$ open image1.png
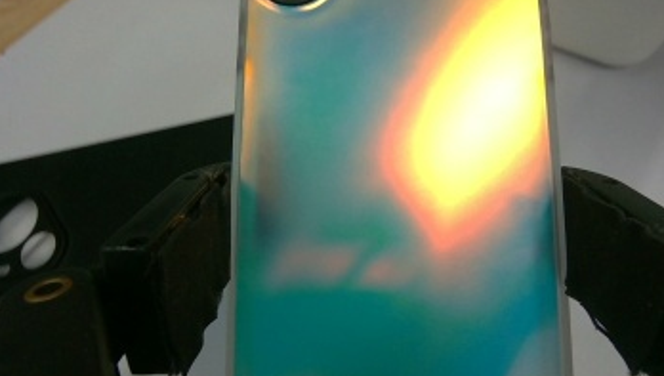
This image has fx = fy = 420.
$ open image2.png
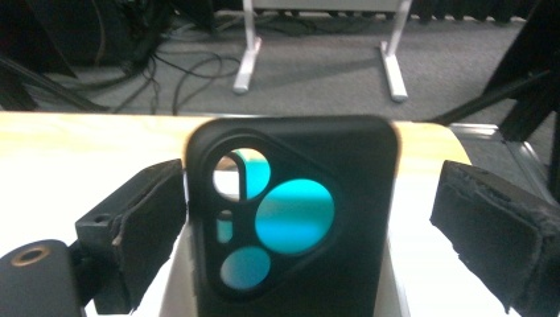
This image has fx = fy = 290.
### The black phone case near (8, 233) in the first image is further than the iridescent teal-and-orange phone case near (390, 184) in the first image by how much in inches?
5.2 inches.

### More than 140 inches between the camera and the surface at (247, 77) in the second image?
No.

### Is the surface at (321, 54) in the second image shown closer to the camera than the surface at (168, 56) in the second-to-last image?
No.

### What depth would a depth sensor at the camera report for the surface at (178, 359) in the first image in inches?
2.9 inches.

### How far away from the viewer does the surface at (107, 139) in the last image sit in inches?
13.0 inches.

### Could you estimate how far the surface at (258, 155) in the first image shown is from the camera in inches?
3.3 inches.

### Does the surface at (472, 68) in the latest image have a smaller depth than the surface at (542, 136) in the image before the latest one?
No.

